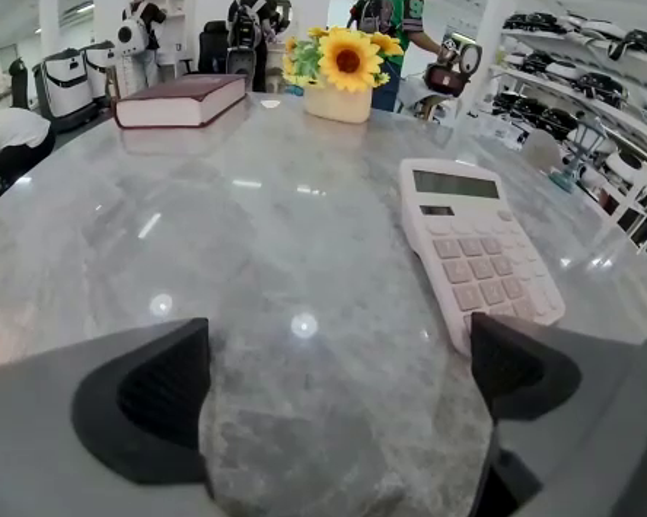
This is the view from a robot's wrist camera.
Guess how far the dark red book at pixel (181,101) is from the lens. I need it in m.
About 0.220 m
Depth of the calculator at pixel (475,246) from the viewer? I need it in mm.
About 135 mm
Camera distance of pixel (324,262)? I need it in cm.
About 14.2 cm
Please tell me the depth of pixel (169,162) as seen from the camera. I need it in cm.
About 19.3 cm
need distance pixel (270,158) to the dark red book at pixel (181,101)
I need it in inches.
About 6.5 in
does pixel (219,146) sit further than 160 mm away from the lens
Yes
